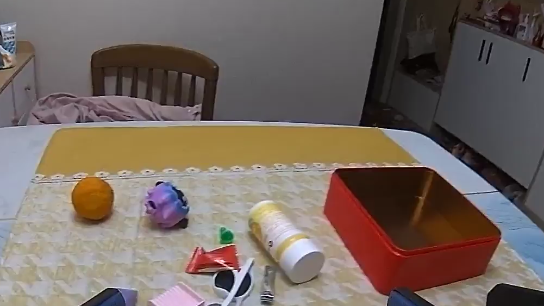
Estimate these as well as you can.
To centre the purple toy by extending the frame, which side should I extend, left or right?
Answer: left
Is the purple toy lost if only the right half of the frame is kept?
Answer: yes
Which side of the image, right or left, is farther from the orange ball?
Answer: right
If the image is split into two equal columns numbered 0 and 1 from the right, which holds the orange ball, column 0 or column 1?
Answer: column 1
